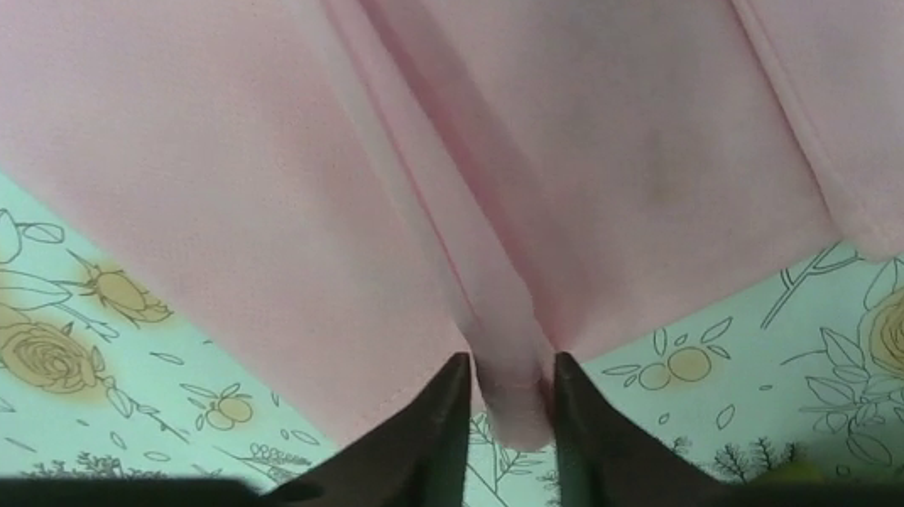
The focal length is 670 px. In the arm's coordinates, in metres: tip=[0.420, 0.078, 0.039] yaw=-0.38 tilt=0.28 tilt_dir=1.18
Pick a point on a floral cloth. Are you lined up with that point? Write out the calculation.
Floral cloth: at (855, 365)
Where the gripper would land: (510, 346)
Offset right in the image ≈ 0.094 m
Offset up in the image ≈ -0.022 m
Image right, in the arm's axes = (cos(yaw), sin(yaw)) = (cos(-0.38), sin(-0.38)) = (0.929, -0.371)
Image up, in the arm's axes = (-sin(yaw), cos(yaw)) = (0.371, 0.929)
Move = offset right · image right + offset up · image up = 0.094 · (0.929, -0.371) + (-0.022) · (0.371, 0.929) = (0.079, -0.055) m
New position = tip + move = (0.420, 0.078) + (0.079, -0.055) = (0.499, 0.023) m
Length of the move = √(0.079² + (-0.055)²) = 0.096 m
Lined up (within 0.02 m)? 0.096 ≥ 0.02, so no
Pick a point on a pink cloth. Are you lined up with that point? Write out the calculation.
Pink cloth: at (386, 112)
Where the gripper would land: (510, 346)
Offset right in the image ≈ -0.025 m
Offset up in the image ≈ 0.051 m
Image right, in the arm's axes = (cos(yaw), sin(yaw)) = (cos(-0.38), sin(-0.38)) = (0.929, -0.371)
Image up, in the arm's axes = (-sin(yaw), cos(yaw)) = (0.371, 0.929)
Move = offset right · image right + offset up · image up = -0.025 · (0.929, -0.371) + 0.051 · (0.371, 0.929) = (-0.004, 0.057) m
New position = tip + move = (0.420, 0.078) + (-0.004, 0.057) = (0.416, 0.135) m
Length of the move = √((-0.004)² + 0.057²) = 0.057 m
Lined up (within 0.02 m)? 0.057 ≥ 0.02, so no
